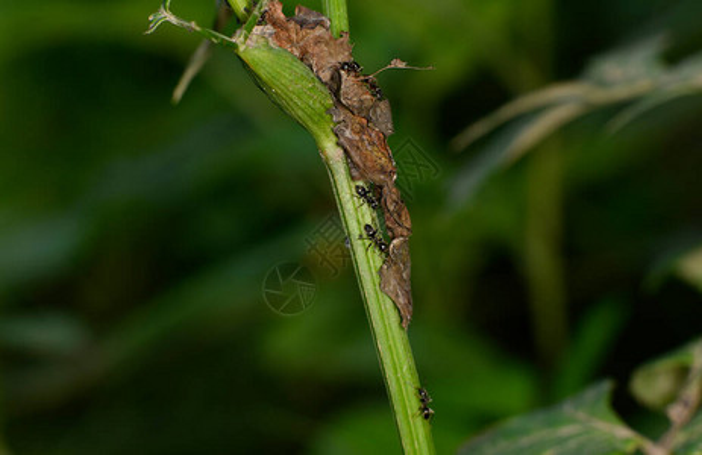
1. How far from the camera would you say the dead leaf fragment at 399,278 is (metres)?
0.155 metres
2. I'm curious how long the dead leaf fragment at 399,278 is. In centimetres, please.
1.3 centimetres
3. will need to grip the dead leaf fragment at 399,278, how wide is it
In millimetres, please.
4 millimetres
